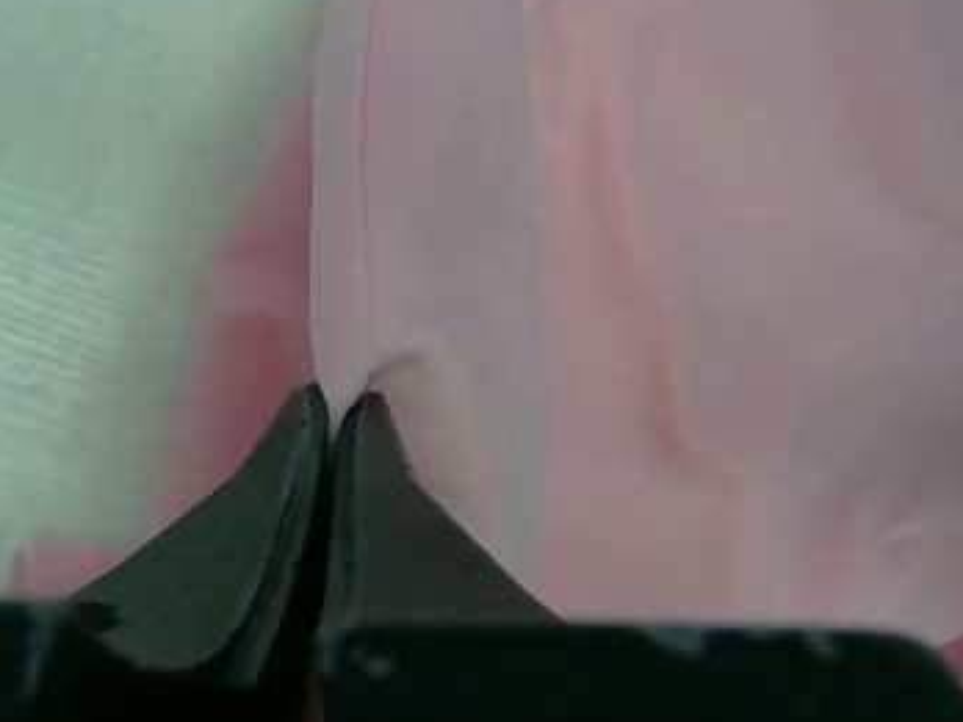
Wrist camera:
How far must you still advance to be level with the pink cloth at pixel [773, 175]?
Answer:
approximately 14.4 centimeters
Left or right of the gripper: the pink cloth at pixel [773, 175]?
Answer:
right
